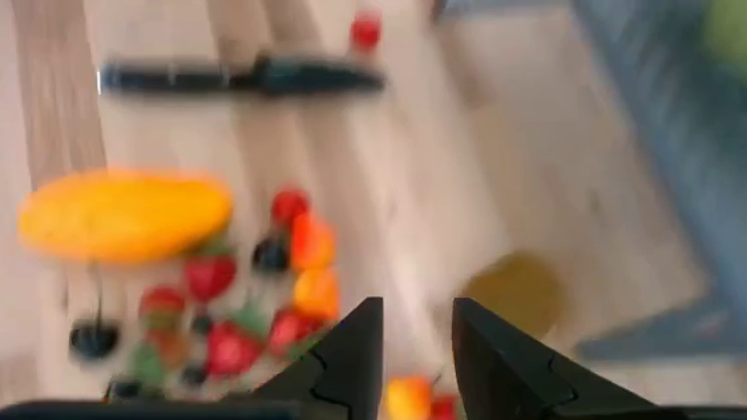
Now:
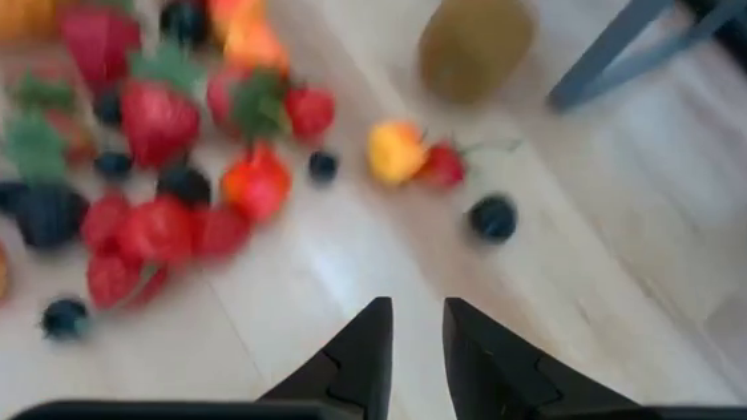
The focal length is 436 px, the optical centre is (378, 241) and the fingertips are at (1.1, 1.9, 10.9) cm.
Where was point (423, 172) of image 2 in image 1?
[433, 416]
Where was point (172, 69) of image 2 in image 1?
[248, 319]
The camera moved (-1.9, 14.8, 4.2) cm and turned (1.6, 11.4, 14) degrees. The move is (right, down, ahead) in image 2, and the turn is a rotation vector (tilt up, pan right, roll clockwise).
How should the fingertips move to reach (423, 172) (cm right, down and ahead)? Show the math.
In image 1: (433, 416)
Lens distortion: small
Corrected for the turn = (433, 416) rotated by (-1.6, -11.4, -14) degrees = (389, 420)
Disparity in y = 420 - 172 = 248 px
Pixels from centre = 420 - 241 = 179 px
Depth = (focal length · move down - pixels from centre · move ahead) / disparity = (436 · 14.8 - 179 · 4.2) / 248 = (6452.8 - 751.8) / 248 = 5701 / 248 = 23.0 cm
Right of the camera = (x - centre x) · depth / focal length = (423 - 378) · 23.0 / 436 = 2.4 cm
Down from the camera = (y - centre y) · depth / focal length = (172 - 241) · 23.0 / 436 = -3.6 cm
From the fingertips = (right, down, depth) - fingertips = (2.4, -3.6, 23.0) - (1.1, 1.9, 10.9) = (1.3, -5.5, 12.1) cm
Between the fingers? no
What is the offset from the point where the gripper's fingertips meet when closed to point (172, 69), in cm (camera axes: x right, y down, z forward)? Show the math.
In image 1: (248, 319)
Lens distortion: small
Corrected for the turn = (248, 319) rotated by (-1.6, -11.4, -14) degrees = (173, 381)
Disparity in y = 381 - 69 = 312 px
Pixels from centre = 381 - 241 = 140 px
Depth = (focal length · move down - pixels from centre · move ahead) / disparity = (436 · 14.8 - 140 · 4.2) / 312 = (6452.8 - 588) / 312 = 5864.8 / 312 = 18.8 cm
Right of the camera = (x - centre x) · depth / focal length = (172 - 378) · 18.8 / 436 = -8.9 cm
Down from the camera = (y - centre y) · depth / focal length = (69 - 241) · 18.8 / 436 = -7.4 cm
From the fingertips = (right, down, depth) - fingertips = (-8.9, -7.4, 18.8) - (1.1, 1.9, 10.9) = (-10.0, -9.3, 7.9) cm
Between the fingers? no
